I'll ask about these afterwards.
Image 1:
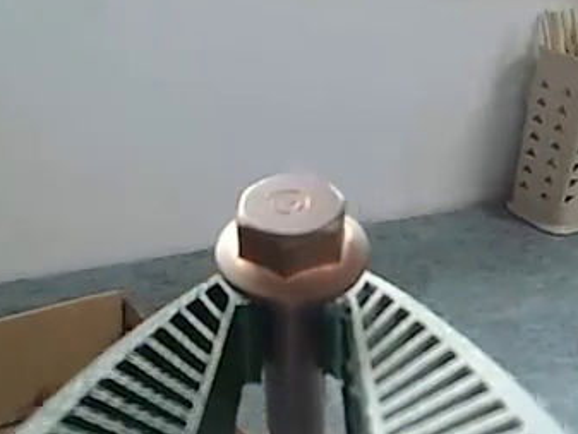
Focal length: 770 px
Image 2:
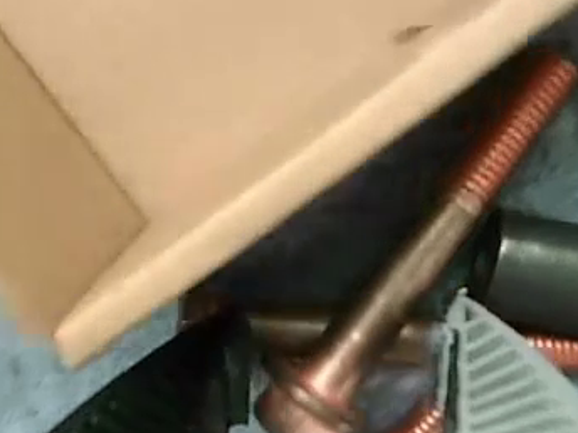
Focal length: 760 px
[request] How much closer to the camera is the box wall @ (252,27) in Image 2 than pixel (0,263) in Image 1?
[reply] 40.1cm.
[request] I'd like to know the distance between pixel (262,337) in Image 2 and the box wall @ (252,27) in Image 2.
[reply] 5.2cm.
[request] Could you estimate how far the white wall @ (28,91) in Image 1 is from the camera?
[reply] 48.8cm.
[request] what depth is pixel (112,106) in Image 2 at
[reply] 13.0cm.
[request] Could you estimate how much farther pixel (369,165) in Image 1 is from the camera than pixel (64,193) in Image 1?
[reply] 12.1cm.
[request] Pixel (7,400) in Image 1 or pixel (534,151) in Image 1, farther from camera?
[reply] Pixel (534,151) in Image 1.
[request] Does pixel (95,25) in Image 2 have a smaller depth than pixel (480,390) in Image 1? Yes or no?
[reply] No.
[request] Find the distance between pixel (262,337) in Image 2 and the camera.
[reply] 12.6cm.
